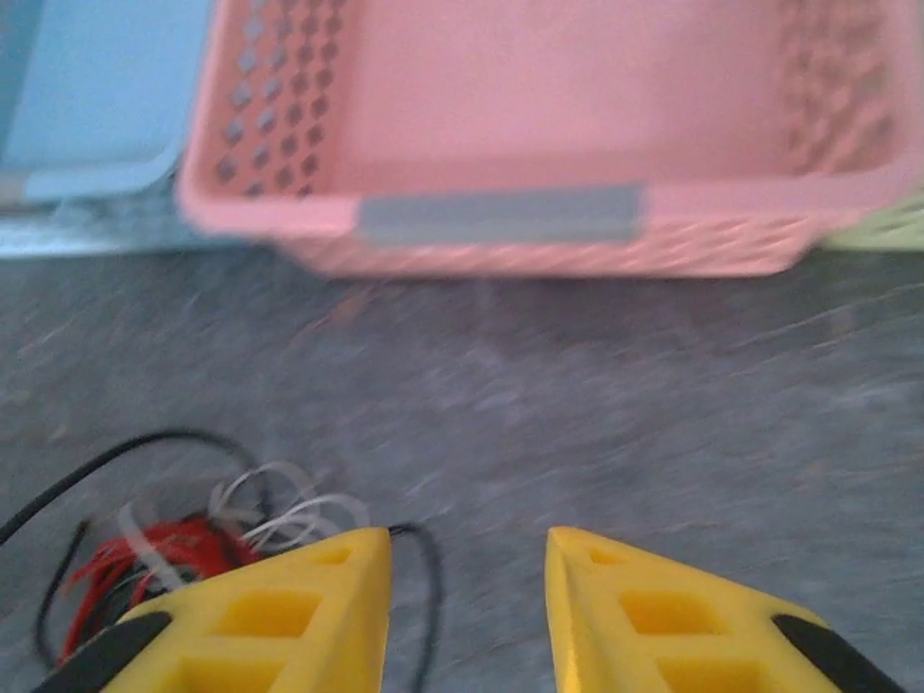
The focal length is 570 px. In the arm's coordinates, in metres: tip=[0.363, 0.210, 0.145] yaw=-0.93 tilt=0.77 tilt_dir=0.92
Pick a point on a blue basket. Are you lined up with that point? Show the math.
Blue basket: pixel (97, 72)
Where the gripper would land if lowered straight down: (555, 525)
Error right in the picture ≈ -0.251 m
Error up in the picture ≈ 0.244 m
Picture right, in the arm's axes = (cos(yaw), sin(yaw)) = (cos(-0.93), sin(-0.93)) = (0.598, -0.802)
Picture up, in the arm's axes = (-sin(yaw), cos(yaw)) = (0.802, 0.598)
Move = error right × picture right + error up × picture up = -0.251 × (0.598, -0.802) + 0.244 × (0.802, 0.598) = (0.046, 0.347) m
Target = tip + move = (0.363, 0.210) + (0.046, 0.347) = (0.409, 0.557) m
Length of the move = √(0.046² + 0.347²) = 0.350 m
Lined up (within 0.02 m)? 0.350 ≥ 0.02, so no
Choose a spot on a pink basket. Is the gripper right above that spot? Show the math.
Pink basket: pixel (669, 137)
Where the gripper would land if lowered straight down: (555, 525)
Error right in the picture ≈ 0.053 m
Error up in the picture ≈ 0.153 m
Picture right, in the arm's axes = (cos(yaw), sin(yaw)) = (cos(-0.93), sin(-0.93)) = (0.598, -0.802)
Picture up, in the arm's axes = (-sin(yaw), cos(yaw)) = (0.802, 0.598)
Move = error right × picture right + error up × picture up = 0.053 × (0.598, -0.802) + 0.153 × (0.802, 0.598) = (0.154, 0.049) m
Target = tip + move = (0.363, 0.210) + (0.154, 0.049) = (0.517, 0.259) m
Length of the move = √(0.154² + 0.049²) = 0.162 m
Lined up (within 0.02 m)? 0.162 ≥ 0.02, so no
